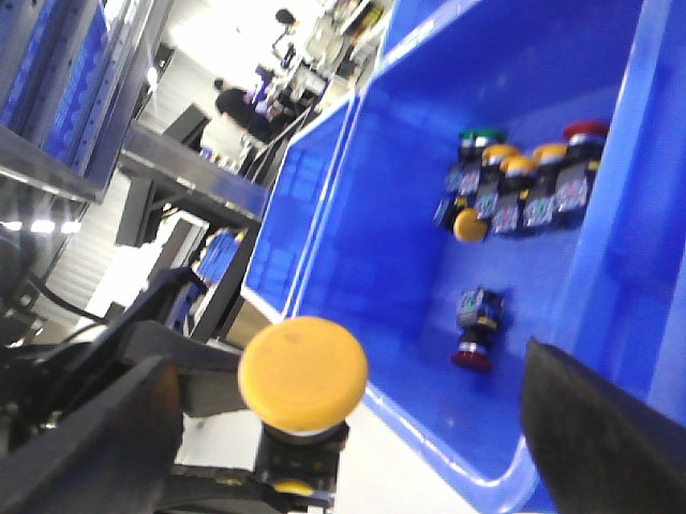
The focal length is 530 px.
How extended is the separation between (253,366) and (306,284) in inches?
17.50

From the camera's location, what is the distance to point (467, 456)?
253 millimetres

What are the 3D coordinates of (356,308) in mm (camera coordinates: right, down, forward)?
(20, 75, 619)

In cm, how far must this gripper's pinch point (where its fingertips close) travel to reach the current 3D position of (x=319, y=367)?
4.3

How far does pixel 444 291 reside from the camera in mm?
619

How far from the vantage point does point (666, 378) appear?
16.5 centimetres

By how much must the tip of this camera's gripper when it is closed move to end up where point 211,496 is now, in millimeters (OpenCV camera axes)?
(-45, 51, 59)

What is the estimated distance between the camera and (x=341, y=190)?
61.2 cm

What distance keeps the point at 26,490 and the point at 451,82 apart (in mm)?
553

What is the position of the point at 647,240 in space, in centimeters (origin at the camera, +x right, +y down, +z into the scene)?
(12.4, -0.2, 21.4)

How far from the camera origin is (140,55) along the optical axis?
99.5 centimetres

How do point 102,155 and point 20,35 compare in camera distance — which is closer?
point 20,35

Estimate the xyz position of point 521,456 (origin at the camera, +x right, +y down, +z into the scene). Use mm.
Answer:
(74, 86, 216)

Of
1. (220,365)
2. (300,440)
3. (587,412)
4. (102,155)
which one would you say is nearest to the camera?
(587,412)

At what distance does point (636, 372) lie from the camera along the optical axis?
0.717 ft

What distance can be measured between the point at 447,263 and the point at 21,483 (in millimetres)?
588

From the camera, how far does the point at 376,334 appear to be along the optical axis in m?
0.63

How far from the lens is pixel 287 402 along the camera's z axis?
0.15 m

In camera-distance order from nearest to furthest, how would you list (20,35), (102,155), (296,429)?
(296,429), (20,35), (102,155)

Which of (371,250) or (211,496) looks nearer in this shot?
(211,496)

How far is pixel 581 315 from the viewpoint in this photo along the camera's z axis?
0.21m

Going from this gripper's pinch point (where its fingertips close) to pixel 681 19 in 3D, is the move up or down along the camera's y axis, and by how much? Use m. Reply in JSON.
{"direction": "up", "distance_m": 0.126}

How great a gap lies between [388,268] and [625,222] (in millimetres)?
423

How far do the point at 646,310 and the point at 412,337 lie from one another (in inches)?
16.82

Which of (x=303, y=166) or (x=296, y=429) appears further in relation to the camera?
(x=303, y=166)

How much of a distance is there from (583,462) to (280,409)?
0.08 meters

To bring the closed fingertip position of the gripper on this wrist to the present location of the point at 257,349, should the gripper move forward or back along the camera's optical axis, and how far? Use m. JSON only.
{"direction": "forward", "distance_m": 0.045}
